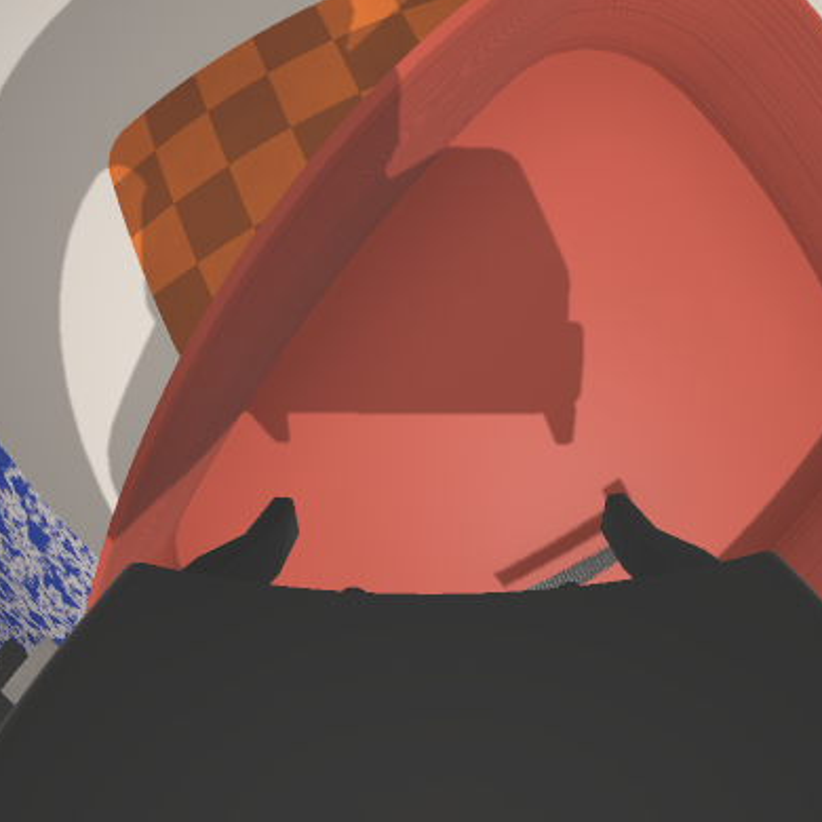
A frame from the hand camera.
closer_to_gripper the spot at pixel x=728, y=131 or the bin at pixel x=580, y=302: the bin
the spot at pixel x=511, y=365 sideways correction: right: 0.020 m
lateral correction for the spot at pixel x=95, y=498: left
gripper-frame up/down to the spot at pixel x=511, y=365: up: 0.037 m
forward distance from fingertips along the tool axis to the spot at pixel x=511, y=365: 0.031 m
